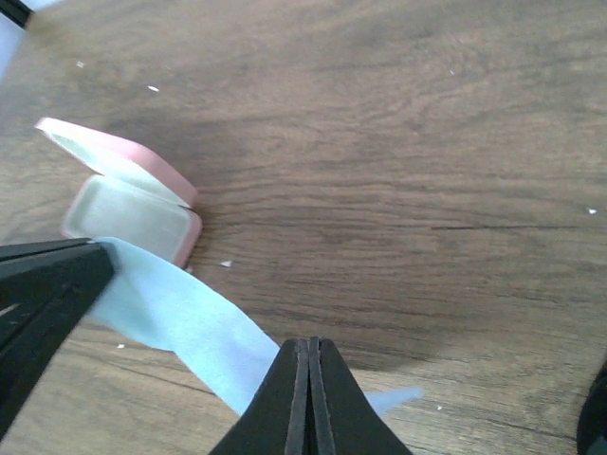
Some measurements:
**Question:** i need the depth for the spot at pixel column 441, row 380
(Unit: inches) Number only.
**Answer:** 7.9

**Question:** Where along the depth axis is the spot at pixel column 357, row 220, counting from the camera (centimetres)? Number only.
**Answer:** 25.4

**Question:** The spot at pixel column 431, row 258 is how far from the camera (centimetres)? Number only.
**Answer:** 22.4

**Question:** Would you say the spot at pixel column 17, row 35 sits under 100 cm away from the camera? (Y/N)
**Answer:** Y.

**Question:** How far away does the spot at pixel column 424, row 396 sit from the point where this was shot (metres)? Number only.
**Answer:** 0.201

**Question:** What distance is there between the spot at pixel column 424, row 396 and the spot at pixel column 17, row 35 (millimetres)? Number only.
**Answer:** 892

